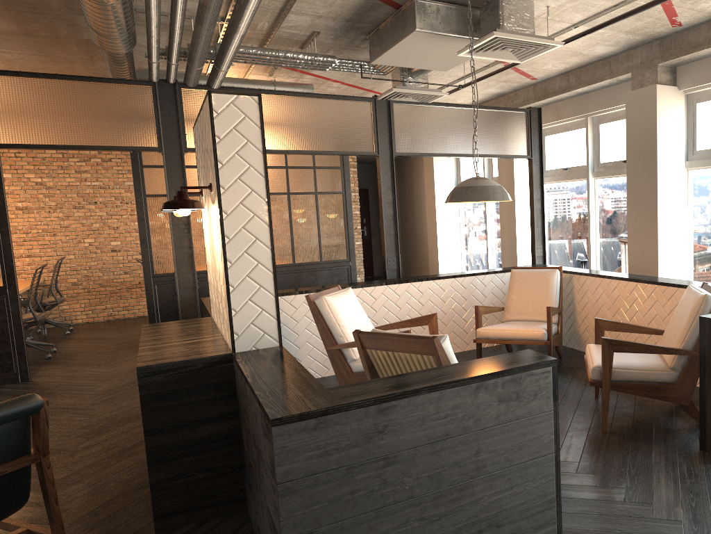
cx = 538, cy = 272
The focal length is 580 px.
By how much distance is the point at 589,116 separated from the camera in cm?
726

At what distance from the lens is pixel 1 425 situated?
2.39 meters

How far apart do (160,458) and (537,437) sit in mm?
1838

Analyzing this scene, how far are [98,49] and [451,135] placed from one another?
340cm

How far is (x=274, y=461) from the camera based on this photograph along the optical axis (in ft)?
6.42

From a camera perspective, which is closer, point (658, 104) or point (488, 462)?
point (488, 462)

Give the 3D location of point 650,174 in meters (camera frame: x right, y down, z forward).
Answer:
(1.14, -1.00, 5.91)

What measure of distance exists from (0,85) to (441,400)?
4.94 meters

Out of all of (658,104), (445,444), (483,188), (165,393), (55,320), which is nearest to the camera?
(445,444)

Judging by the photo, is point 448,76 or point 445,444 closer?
point 445,444

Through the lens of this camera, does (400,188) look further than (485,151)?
Yes

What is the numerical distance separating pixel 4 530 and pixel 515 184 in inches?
251

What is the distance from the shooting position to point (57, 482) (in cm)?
338

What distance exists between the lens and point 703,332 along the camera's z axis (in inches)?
134

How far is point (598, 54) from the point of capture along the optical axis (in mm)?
6185

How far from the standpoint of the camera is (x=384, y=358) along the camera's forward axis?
302cm

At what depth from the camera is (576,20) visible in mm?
5025

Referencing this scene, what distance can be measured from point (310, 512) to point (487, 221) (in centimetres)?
792

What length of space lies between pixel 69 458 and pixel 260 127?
2642 millimetres

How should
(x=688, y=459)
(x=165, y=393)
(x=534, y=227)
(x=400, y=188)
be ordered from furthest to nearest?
(x=400, y=188) → (x=534, y=227) → (x=688, y=459) → (x=165, y=393)

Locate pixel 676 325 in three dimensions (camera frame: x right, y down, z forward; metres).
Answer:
(0.98, 0.37, 4.08)

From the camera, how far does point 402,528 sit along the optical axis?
7.32ft

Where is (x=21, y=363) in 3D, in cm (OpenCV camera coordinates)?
(-498, 88, 556)
